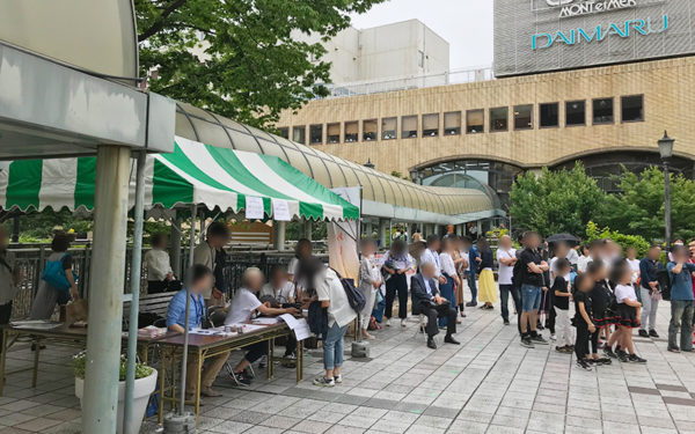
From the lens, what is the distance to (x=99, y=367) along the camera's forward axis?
12.1 feet

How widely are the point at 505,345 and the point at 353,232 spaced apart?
12.2 feet

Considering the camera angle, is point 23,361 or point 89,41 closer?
point 89,41

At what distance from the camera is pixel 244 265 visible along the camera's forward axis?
42.0ft

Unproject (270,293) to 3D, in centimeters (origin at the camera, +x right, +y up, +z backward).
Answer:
(-124, -123, -782)

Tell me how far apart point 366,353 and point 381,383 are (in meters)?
1.46

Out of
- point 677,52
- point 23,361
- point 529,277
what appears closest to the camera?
point 23,361

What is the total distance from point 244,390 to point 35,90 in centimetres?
457

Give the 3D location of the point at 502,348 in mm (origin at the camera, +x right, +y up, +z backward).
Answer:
(2905, -2480, -9164)

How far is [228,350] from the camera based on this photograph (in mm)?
5680

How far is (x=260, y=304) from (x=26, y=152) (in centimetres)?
327

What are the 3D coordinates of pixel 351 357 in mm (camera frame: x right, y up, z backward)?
(69, -2377, -8273)

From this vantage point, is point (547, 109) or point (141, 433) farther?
point (547, 109)

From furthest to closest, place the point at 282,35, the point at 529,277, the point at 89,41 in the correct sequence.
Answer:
the point at 282,35 > the point at 529,277 > the point at 89,41

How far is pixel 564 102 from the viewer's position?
37188 mm

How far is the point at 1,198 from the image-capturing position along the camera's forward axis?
6.38 m

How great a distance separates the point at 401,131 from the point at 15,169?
3804 cm

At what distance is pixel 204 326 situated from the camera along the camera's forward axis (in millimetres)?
7773

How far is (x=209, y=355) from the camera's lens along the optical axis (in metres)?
5.34

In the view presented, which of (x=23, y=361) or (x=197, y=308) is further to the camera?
(x=23, y=361)

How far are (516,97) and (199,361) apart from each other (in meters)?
38.3

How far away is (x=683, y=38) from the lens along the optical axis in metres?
36.2

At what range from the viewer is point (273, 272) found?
781cm
